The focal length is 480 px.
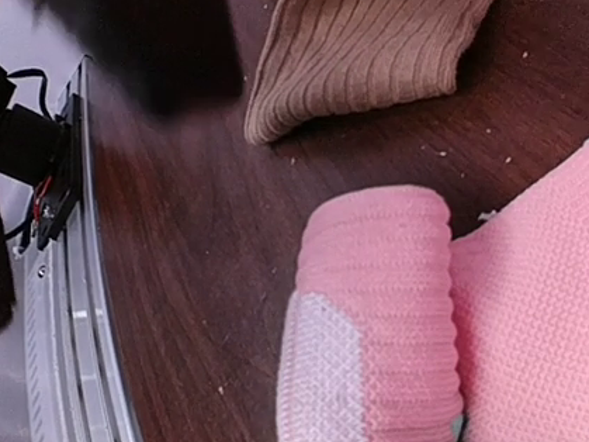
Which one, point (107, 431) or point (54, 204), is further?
point (54, 204)

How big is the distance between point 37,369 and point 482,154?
0.954 feet

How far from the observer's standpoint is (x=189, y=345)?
0.522 feet

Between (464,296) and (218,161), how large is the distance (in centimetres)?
11.8

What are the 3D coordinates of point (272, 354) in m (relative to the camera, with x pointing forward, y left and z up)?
(0.129, 0.007, -0.037)

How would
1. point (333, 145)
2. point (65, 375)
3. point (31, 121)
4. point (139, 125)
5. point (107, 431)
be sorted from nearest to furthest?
point (333, 145) < point (107, 431) < point (65, 375) < point (139, 125) < point (31, 121)

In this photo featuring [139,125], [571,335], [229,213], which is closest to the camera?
[571,335]

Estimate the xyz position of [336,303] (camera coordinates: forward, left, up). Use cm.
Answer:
(8.4, -0.7, -1.5)

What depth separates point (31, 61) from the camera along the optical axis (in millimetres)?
547

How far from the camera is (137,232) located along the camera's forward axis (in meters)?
0.216

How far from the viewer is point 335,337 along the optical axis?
0.264 feet

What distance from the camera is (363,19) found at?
0.135 metres

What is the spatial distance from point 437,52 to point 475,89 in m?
0.015

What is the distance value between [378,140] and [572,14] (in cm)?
6.2

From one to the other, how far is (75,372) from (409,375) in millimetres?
208

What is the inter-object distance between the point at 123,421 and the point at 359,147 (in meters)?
0.145

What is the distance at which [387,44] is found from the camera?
5.01 inches

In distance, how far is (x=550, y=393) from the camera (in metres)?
0.069

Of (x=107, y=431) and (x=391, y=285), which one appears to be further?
(x=107, y=431)

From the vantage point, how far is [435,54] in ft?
0.381

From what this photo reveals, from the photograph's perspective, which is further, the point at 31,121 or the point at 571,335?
the point at 31,121

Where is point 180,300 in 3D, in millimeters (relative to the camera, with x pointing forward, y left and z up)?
(171, 42, -29)

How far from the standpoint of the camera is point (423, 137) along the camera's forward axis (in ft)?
0.382
